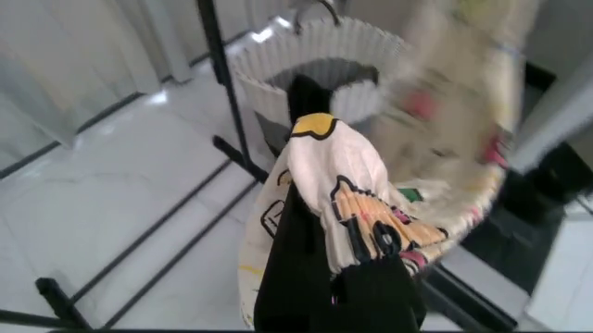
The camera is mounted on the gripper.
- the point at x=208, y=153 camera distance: 121.4 cm.
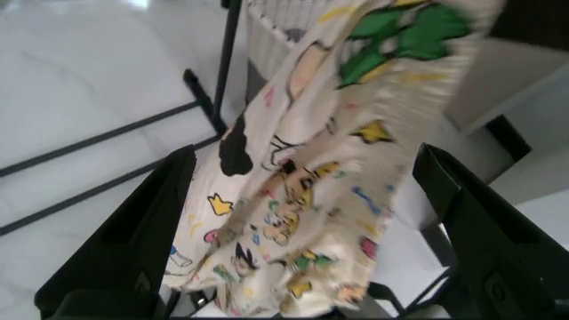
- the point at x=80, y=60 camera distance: 91.4 cm.
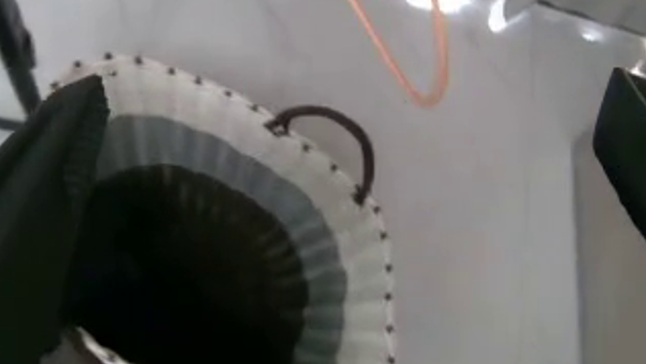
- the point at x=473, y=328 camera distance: 127.4 cm.
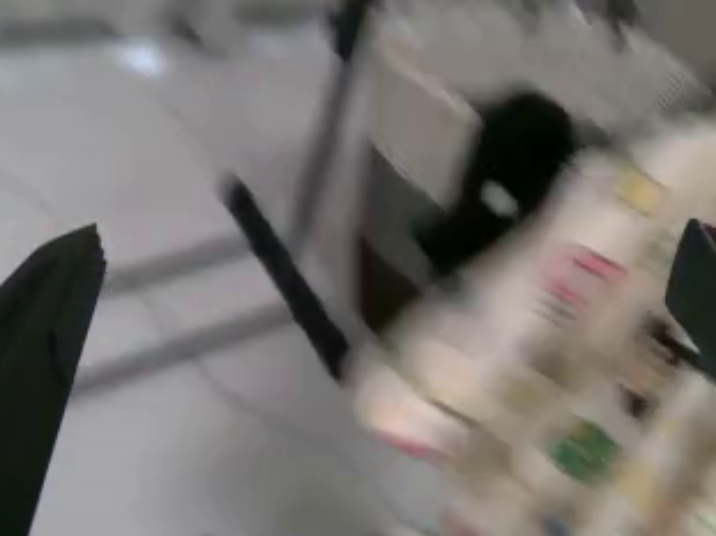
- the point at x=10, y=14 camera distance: 132.2 cm.
